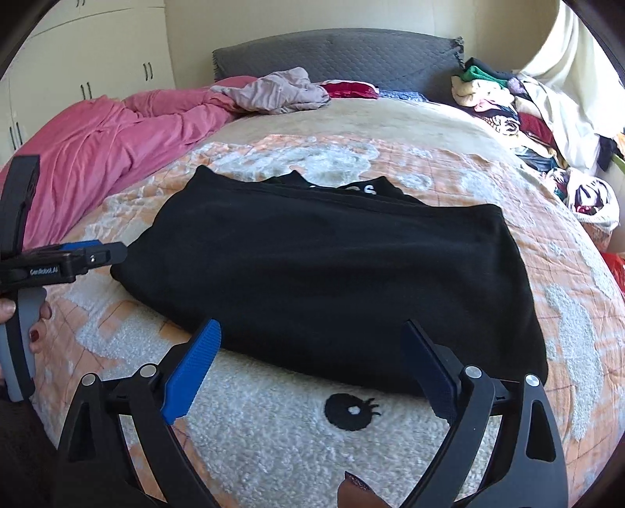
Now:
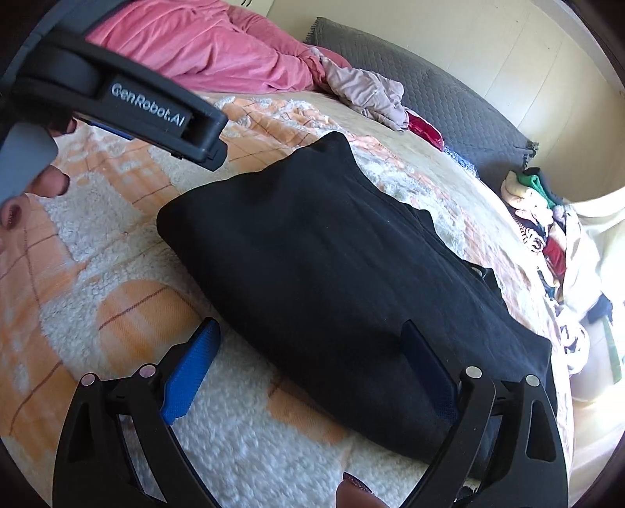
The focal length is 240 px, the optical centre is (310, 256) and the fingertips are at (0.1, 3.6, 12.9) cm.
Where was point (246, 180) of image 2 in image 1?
[152, 234]
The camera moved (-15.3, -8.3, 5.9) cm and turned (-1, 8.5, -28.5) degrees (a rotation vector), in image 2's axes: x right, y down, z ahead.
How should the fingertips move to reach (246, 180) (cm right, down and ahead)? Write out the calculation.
Same point in image 1: (152, 234)
Lens distortion: too large to triangulate
Estimated depth ≈ 14.7 cm
Right of the camera ≈ -4.2 cm
Down from the camera ≈ -4.9 cm
Offset = (right, down, depth) - fingertips = (-4.2, -4.9, 14.7) - (0.1, 3.6, 12.9) = (-4.3, -8.5, 1.8) cm
Between the fingers? no
